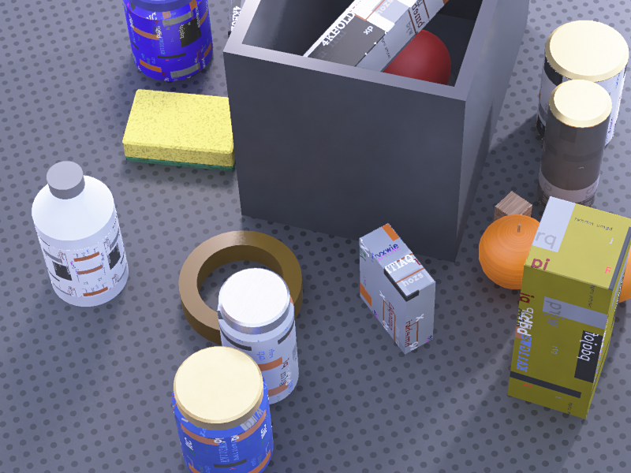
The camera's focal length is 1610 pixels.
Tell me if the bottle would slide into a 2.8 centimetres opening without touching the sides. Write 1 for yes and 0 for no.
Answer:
0
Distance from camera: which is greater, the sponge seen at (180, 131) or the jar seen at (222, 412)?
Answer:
the sponge
